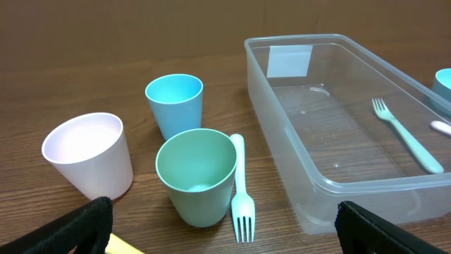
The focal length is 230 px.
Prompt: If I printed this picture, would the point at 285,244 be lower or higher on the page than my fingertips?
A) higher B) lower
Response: B

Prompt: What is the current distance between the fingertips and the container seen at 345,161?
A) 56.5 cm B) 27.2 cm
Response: B

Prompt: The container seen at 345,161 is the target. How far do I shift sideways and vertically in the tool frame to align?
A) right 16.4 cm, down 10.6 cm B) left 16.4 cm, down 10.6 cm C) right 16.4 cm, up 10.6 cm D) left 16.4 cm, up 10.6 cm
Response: A

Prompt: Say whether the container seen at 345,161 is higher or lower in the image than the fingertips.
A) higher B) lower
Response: A

